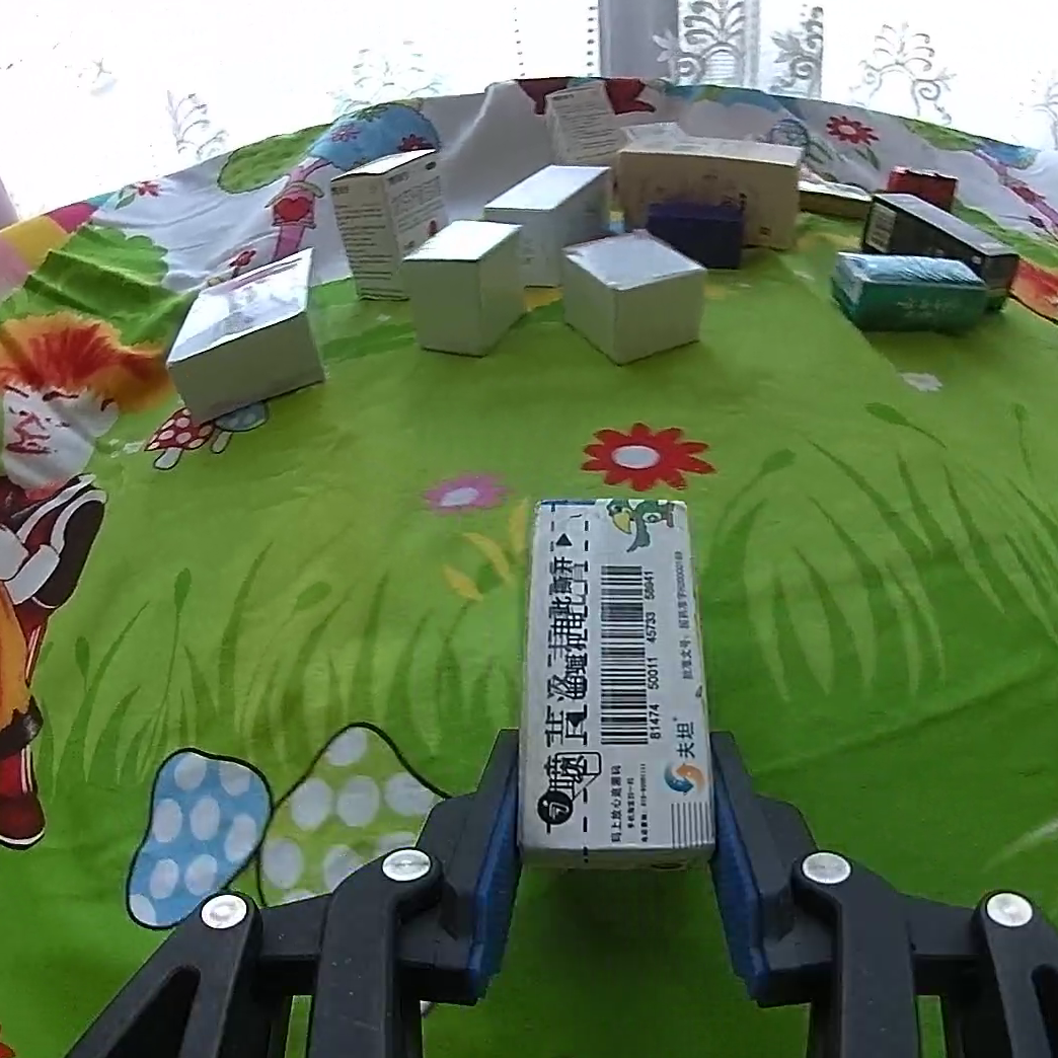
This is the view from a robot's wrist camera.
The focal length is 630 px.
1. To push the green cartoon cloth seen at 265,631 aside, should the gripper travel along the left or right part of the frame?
Left.
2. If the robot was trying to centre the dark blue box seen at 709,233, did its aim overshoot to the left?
Yes.
